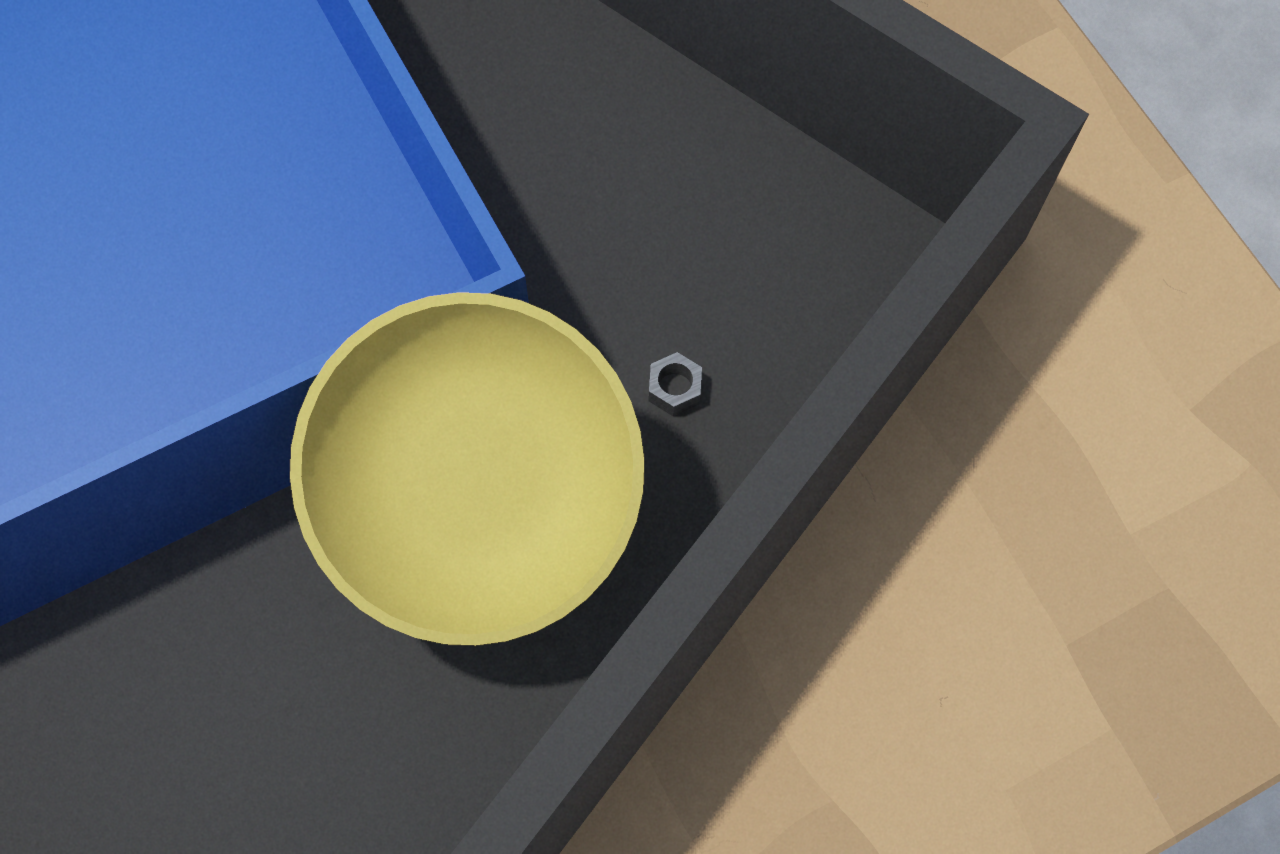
How much distance separates the camera from the spot at pixel [295, 16] (millimeters)? Leave out the unit.
533
How much distance separates the camera from the bowl near [467, 468] (millimeters)? Leave out the unit.
434
How much distance separates the camera from the nut near [680, 368] (millimeters)? Leave out the unit.
483
How much distance separates the camera from the spot at pixel [362, 386] (millimeters)? Leave out the unit.
425
